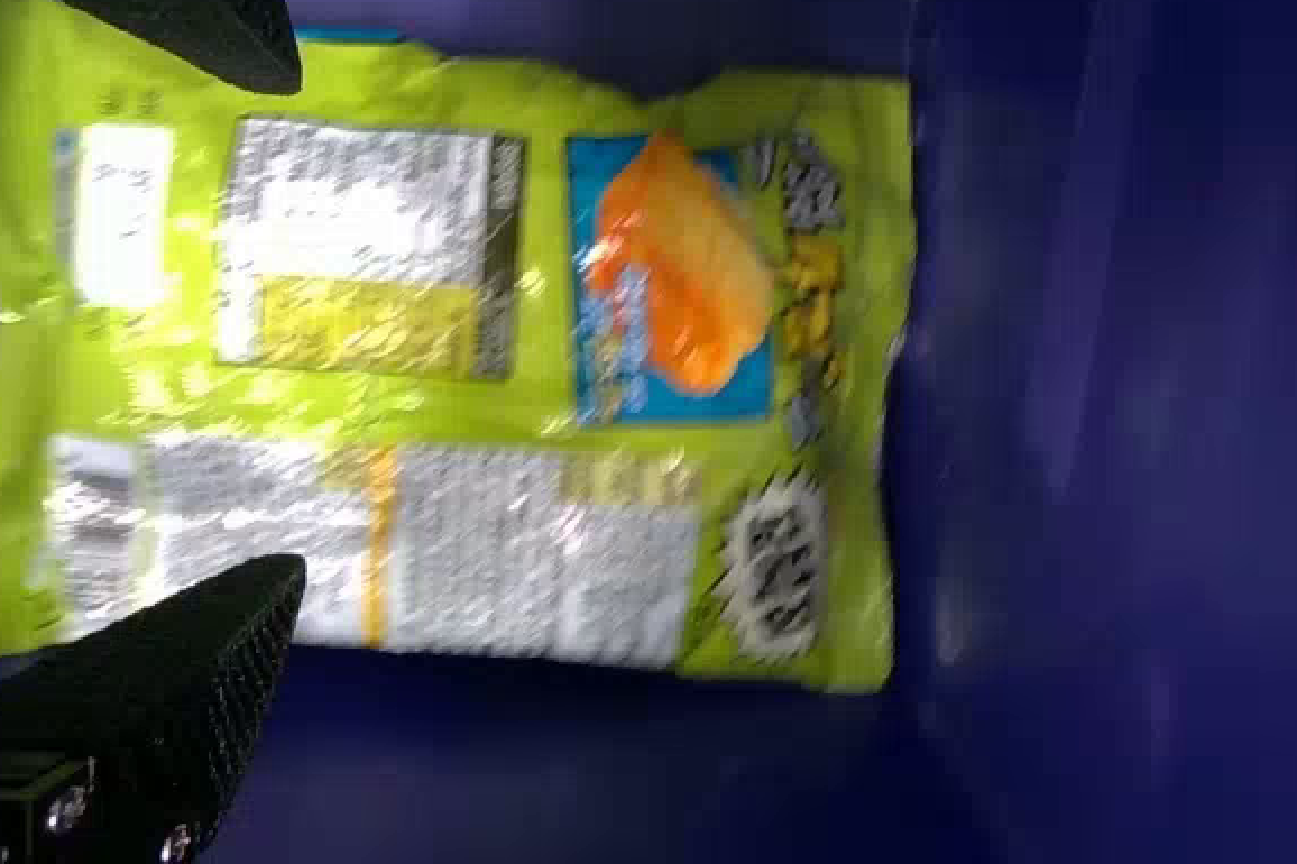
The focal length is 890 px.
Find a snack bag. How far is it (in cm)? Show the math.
Location: (537, 360)
Edge pixels: (419, 651), (439, 52)
Size in pixels = sqrt((439 - 419)^2 + (651 - 52)^2) = 599 px
Real size ≈ 14.6 cm
Distance from the camera = focal length * real size / size in pixels = 890 * 14.6 / 599 = 21.7 cm
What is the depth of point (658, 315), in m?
0.211
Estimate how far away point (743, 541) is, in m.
0.224
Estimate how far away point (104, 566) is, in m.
0.207
